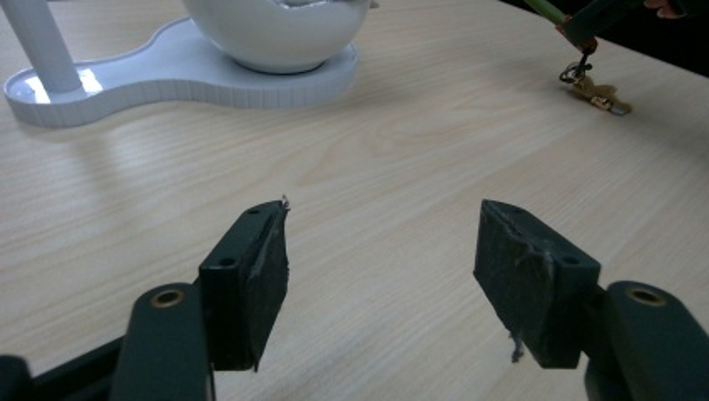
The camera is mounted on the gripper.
[request] Which is closer: the keychain @ 596,92, the spot at 209,241?
[reply] the spot at 209,241
[request] What's the depth to the spot at 194,102, in mm?
[reply] ~251 millimeters
[request] Tell me how far into the scene the spot at 176,278 sits, measured from the camera. In mm, please.
[reply] ~149 millimeters
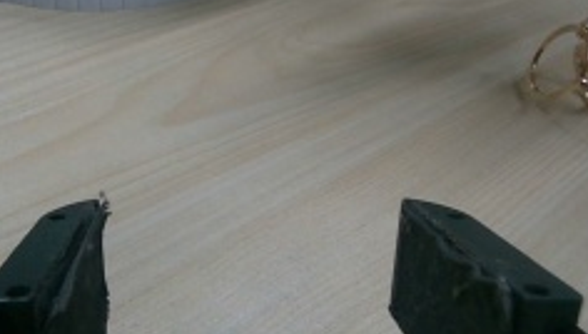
[request] Which is closer: the spot at 115,165, the spot at 240,73?
[reply] the spot at 115,165
[request] What's the depth to the spot at 372,108, in mm?
[reply] ~219 millimeters
[request] Tell me how far into the scene the spot at 499,18 sits, measured from the camera. In mm, please.
[reply] ~303 millimeters
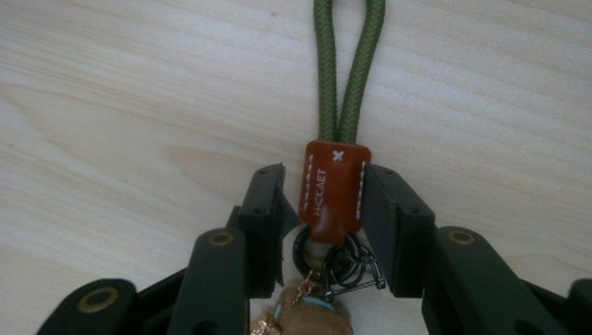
[request] What's the depth to the light wood tabletop @ 127,105, in mm?
[reply] ~131 millimeters
[request] Tell me how far into the scene the spot at 102,157 sits, measured from the camera. In mm, please.
[reply] ~135 millimeters
